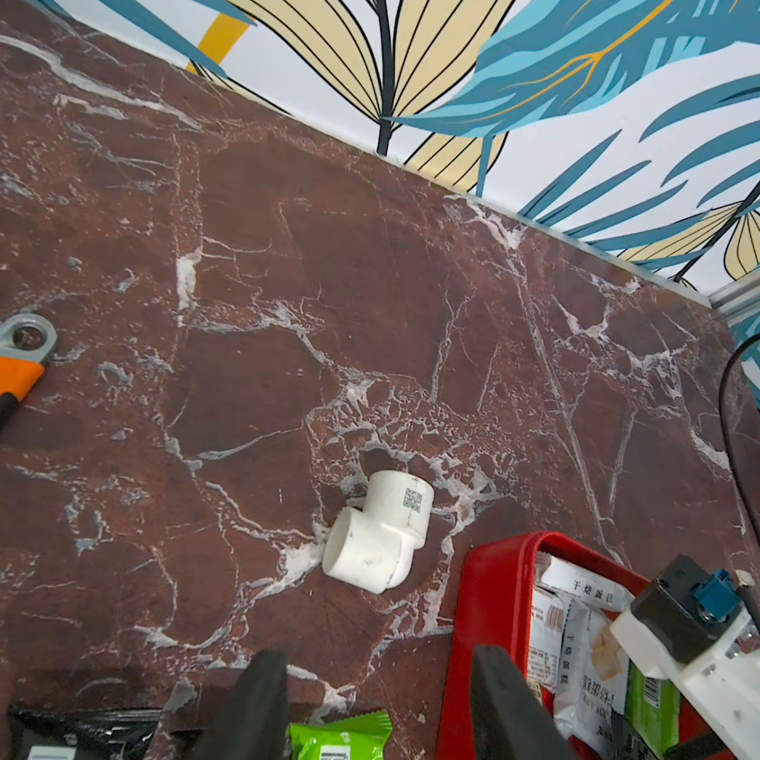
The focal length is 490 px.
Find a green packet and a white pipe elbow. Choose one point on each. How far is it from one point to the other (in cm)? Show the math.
Green packet: at (337, 751), depth ≈ 22.2 cm
White pipe elbow: at (376, 535), depth ≈ 24.9 cm
Offset across the image ≈ 8.6 cm
Depth offset = 24.9 - 22.2 = 2.7 cm
Distance = √(offset across the image² + depth offset²) = √(8.6² + 2.7²) = 9.0 cm
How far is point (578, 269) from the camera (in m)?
0.503
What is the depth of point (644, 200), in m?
0.516
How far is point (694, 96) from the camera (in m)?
0.421
